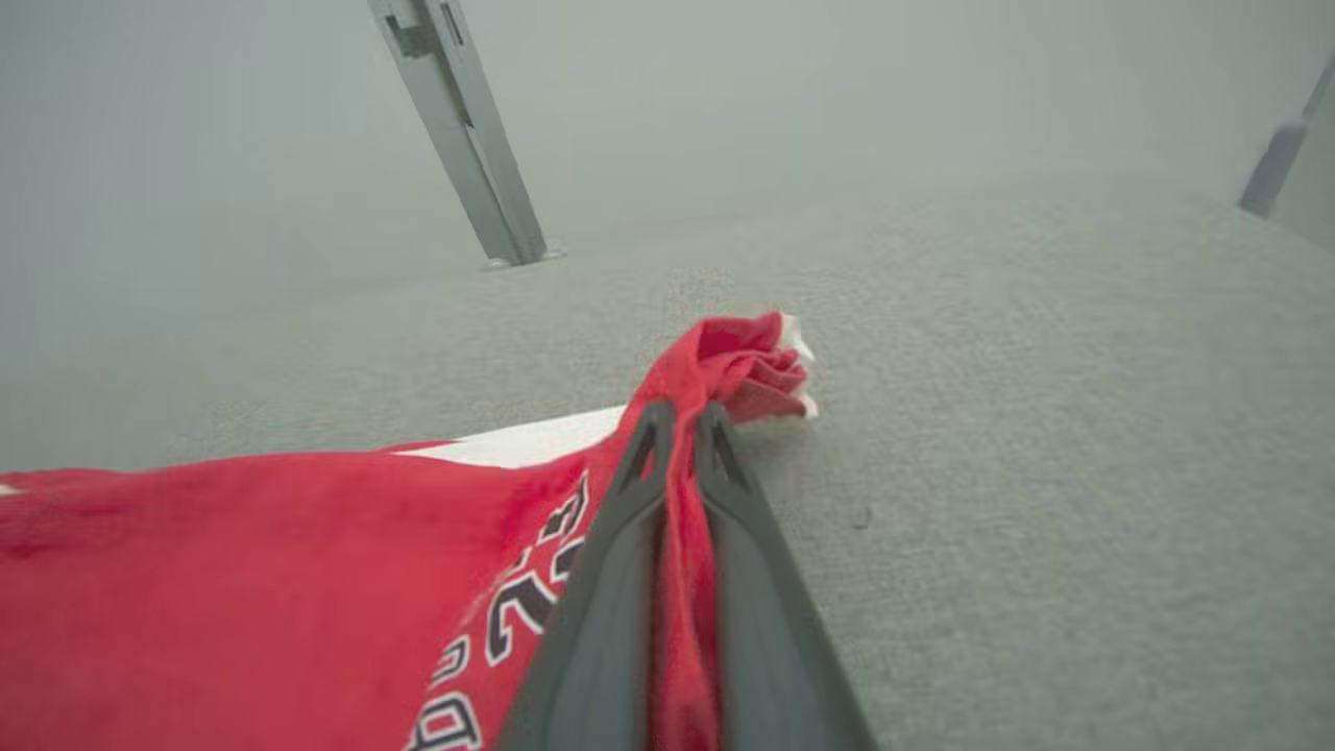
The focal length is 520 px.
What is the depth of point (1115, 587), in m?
0.132
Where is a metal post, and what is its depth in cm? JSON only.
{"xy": [459, 135], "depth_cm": 55.3}
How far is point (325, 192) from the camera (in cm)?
58.0
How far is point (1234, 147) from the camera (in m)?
0.613
